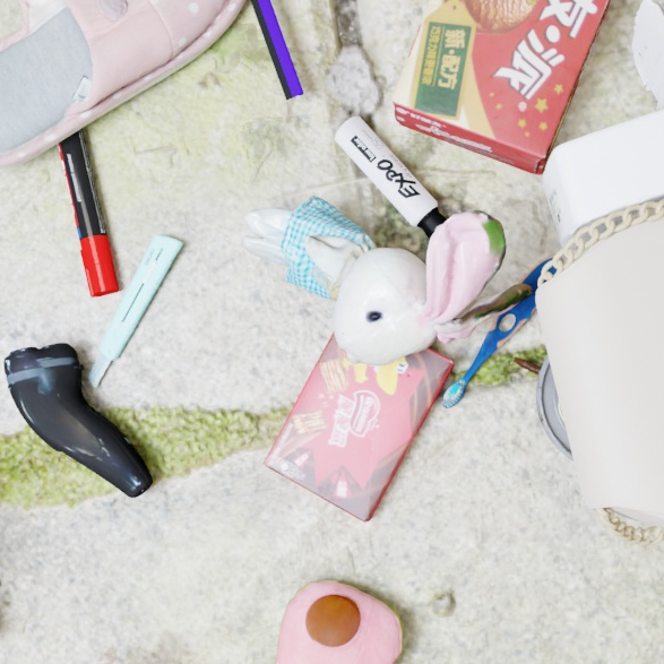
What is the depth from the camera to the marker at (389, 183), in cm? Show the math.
Edges: (341, 123), (436, 227)
Physical span across the view ≈ 10.2 cm
Span in pixels = √((436 − 341)² + (227 − 123)²) = 141 px
Focal length ≈ 1040 px
Depth = focal length × physical span ÷ span in pixels = 1040 × 10.2 ÷ 141 = 75.2 cm
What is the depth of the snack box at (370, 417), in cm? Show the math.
Edges: (431, 349), (342, 510)
Physical span across the view ≈ 13.4 cm
Span in pixels = √((431 − 342)² + (510 − 349)²) = 184 px
Depth = focal length × physical span ÷ span in pixels = 1040 × 13.4 ÷ 184 = 75.7 cm
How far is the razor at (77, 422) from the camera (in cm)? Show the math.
Edges: (35, 347), (128, 496)
Physical span across the view ≈ 13.0 cm
Span in pixels = √((128 − 35)² + (496 − 347)²) = 176 px
Depth = focal length × physical span ÷ span in pixels = 1040 × 13.0 ÷ 176 = 76.8 cm
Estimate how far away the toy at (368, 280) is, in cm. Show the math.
Edges: (246, 244), (500, 266)
Physical span across the view ≈ 17.2 cm
Span in pixels = √((500 − 246)² + (266 − 244)²) = 255 px
Depth = focal length × physical span ÷ span in pixels = 1040 × 17.2 ÷ 255 = 70.1 cm
